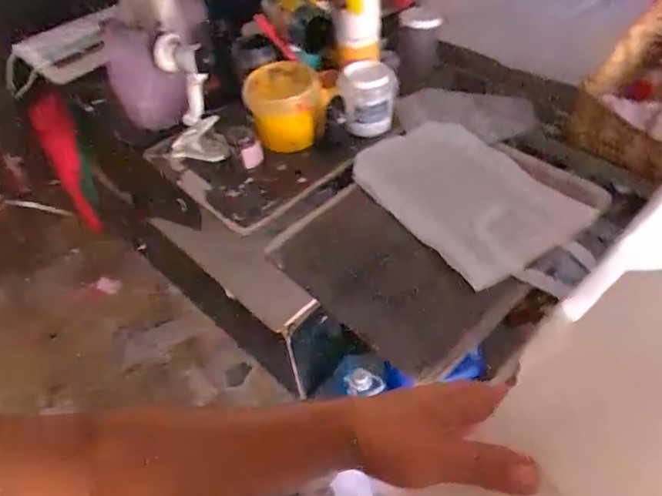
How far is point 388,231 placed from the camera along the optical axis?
0.922 m

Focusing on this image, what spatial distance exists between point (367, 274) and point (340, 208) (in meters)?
0.142

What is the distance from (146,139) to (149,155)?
11.0 cm

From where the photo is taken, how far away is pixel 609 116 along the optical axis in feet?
3.323

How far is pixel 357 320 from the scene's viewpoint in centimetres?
95.1

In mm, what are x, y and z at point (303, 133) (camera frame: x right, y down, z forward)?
(-60, -248, 1077)

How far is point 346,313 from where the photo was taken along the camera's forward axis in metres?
0.955

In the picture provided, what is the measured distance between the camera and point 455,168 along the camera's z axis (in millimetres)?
1079

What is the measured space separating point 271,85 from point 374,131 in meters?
0.255

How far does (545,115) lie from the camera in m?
1.078

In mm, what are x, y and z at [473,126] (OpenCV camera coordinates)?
(336, -285, 1168)

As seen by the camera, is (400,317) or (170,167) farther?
(170,167)

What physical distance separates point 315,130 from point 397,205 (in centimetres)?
24.4

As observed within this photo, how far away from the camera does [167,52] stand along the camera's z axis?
1.058 metres

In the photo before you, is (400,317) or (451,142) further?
(451,142)

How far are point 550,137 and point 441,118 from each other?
23.9cm

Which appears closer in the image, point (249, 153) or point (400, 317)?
point (400, 317)

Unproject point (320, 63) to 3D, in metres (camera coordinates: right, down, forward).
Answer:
(-0.026, -0.441, 1.185)

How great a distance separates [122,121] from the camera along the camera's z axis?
4.098 ft

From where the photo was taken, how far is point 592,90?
103.9cm

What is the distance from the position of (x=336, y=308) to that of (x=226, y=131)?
0.478 metres
